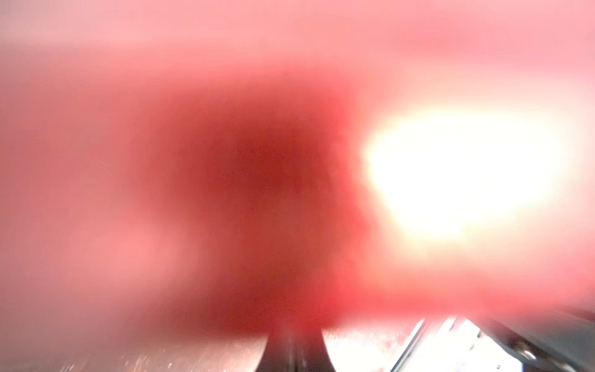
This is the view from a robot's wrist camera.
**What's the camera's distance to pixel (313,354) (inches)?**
Roughly 2.4 inches from the viewpoint.

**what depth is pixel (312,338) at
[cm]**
Looks like 6.8 centimetres.

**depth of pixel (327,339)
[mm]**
Maybe 239 millimetres.

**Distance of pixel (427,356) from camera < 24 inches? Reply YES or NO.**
YES

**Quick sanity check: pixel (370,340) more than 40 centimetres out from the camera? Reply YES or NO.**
NO

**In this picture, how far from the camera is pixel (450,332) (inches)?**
Close to 10.1 inches.

